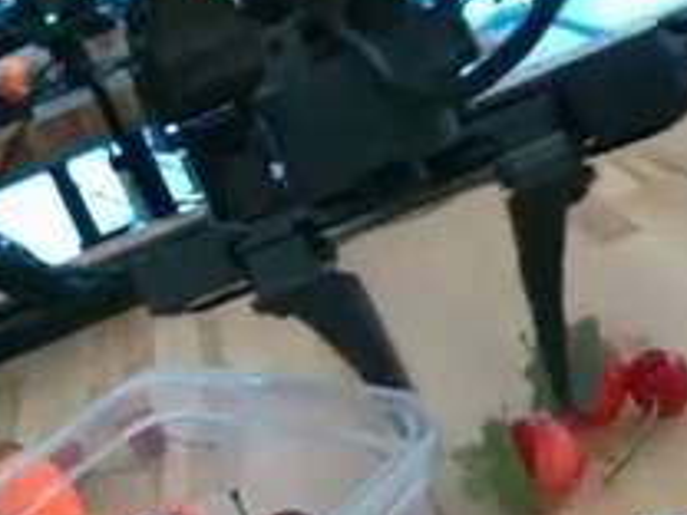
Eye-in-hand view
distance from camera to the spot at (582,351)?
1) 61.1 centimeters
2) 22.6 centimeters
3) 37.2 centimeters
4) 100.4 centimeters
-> 3
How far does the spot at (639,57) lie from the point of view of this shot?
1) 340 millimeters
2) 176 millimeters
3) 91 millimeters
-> 1
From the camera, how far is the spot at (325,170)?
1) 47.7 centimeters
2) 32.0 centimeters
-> 2
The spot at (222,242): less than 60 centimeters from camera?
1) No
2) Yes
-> 2
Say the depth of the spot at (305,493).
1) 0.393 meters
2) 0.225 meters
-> 1
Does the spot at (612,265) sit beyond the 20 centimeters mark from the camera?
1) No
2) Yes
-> 2
